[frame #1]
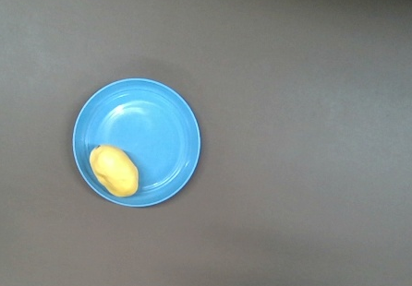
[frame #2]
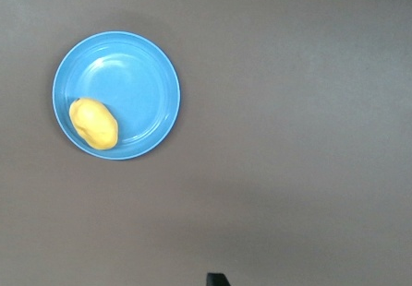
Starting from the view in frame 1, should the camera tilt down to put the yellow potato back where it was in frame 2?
yes
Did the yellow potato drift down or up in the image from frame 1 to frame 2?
up
